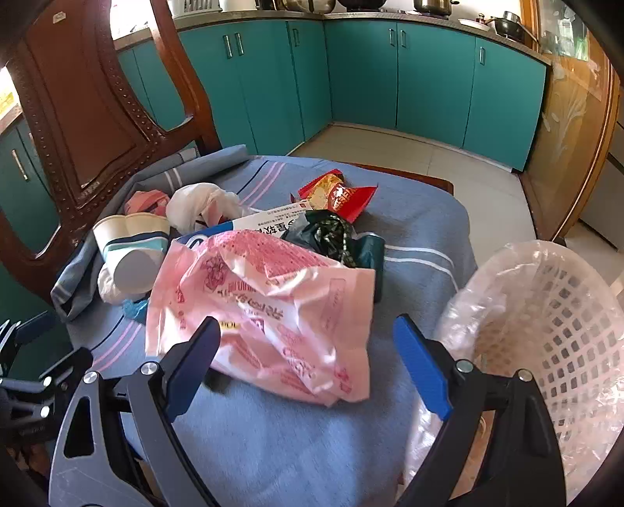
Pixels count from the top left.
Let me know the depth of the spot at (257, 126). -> approx. 89.0 centimeters
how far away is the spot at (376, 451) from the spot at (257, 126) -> approx. 105.1 centimeters
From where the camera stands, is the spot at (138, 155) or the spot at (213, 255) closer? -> the spot at (213, 255)
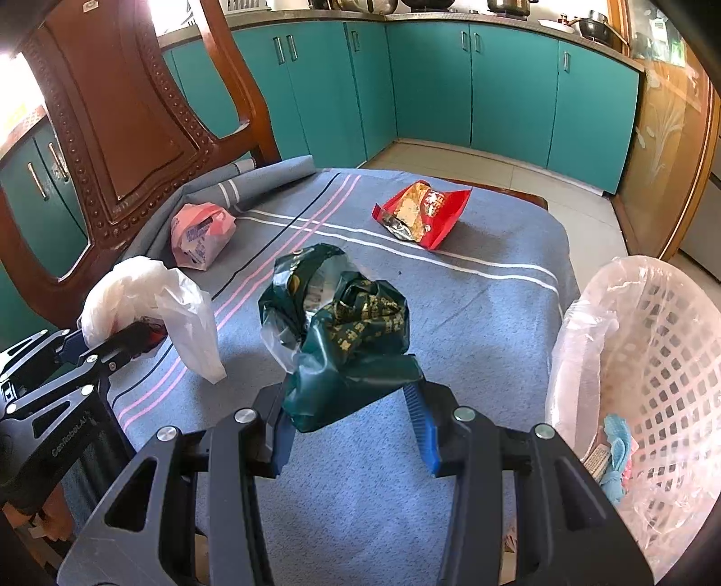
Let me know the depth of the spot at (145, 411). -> approx. 15.8 centimeters
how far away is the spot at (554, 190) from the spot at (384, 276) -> approx. 129.5 centimeters
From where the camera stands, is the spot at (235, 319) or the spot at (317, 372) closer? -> the spot at (317, 372)
